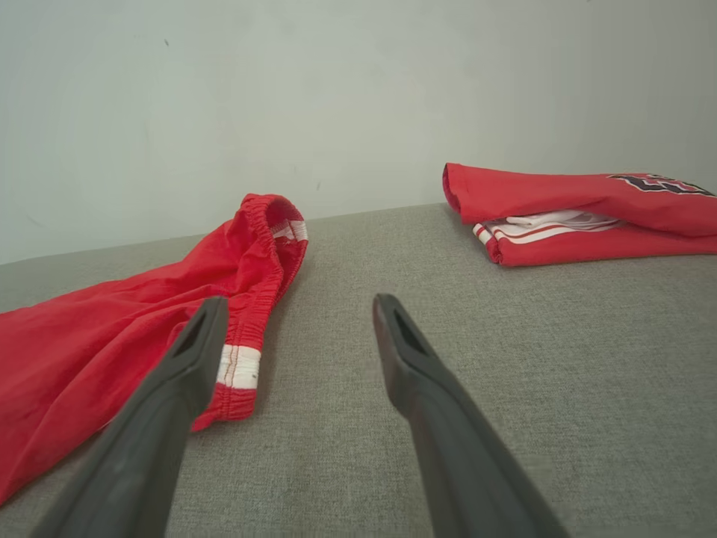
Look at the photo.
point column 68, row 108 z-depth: 50.9 cm
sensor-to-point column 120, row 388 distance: 18.7 cm
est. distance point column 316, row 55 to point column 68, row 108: 39.5 cm
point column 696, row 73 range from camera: 50.3 cm
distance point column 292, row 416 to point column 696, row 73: 65.3 cm
